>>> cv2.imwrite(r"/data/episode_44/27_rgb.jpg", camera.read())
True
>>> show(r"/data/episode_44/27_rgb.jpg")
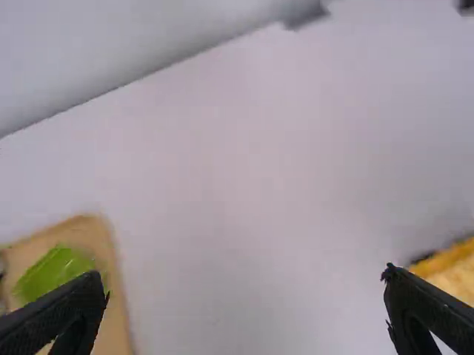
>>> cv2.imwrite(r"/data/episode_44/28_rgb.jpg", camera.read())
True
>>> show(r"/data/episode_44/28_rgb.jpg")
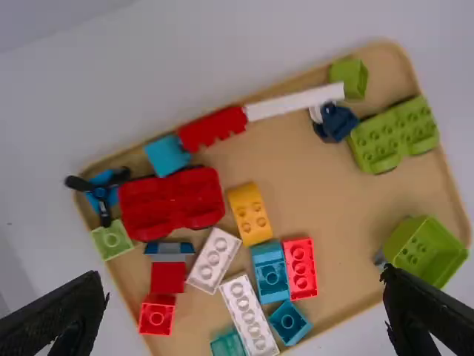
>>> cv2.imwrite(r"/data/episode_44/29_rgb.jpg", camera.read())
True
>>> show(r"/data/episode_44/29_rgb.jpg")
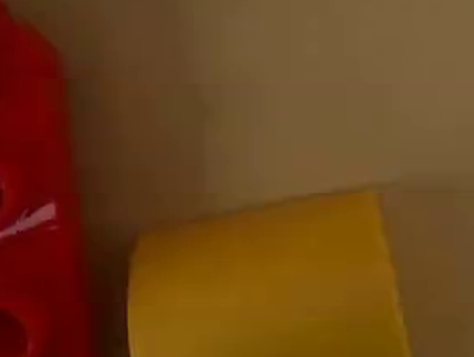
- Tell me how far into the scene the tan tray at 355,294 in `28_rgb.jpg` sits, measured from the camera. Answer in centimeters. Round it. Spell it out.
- thirty-three centimetres
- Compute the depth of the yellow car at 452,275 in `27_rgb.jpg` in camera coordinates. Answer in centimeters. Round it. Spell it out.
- twenty-five centimetres
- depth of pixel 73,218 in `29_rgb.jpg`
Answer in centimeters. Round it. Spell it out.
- eight centimetres
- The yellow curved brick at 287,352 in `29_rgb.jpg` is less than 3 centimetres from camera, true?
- no
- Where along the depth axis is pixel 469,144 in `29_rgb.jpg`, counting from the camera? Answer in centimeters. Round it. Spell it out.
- nine centimetres
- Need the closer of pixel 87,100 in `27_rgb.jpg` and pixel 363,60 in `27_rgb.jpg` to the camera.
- pixel 363,60 in `27_rgb.jpg`
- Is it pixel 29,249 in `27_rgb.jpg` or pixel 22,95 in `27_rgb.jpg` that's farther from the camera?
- pixel 22,95 in `27_rgb.jpg`
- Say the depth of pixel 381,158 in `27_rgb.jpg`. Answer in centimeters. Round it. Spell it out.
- thirty-three centimetres
